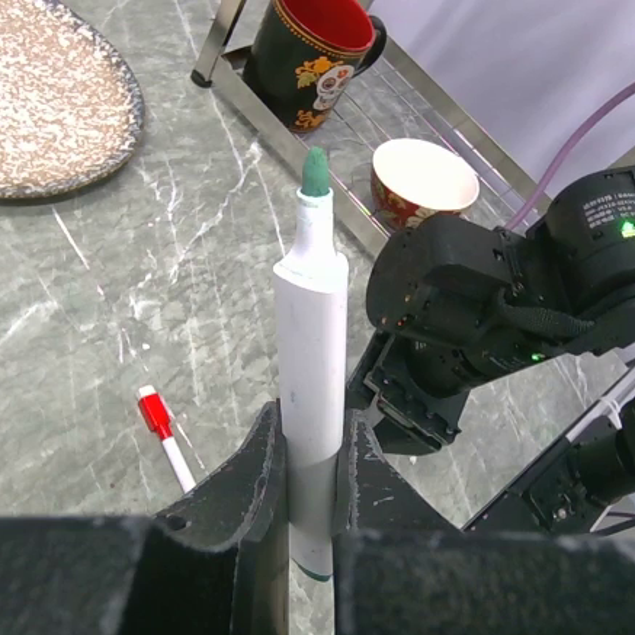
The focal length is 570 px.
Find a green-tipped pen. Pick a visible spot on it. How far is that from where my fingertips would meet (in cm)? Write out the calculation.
Where the fingertips would meet: pixel (324, 420), depth ~ 14.9 cm
Green-tipped pen: pixel (308, 313), depth ~ 9.3 cm
Forward = object depth - fingertip depth = 9.3 - 14.9 = -5.6 cm
Right of the fingertips ~ 0.0 cm
Down from the fingertips ~ -2.4 cm
Distance = sqrt(forward**2 + right**2 + down**2) = sqrt((-5.6)**2 + 0.0**2 + (-2.4)**2) = 6.1 cm
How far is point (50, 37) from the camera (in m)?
0.521
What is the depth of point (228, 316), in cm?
48.0
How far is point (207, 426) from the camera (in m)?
0.422
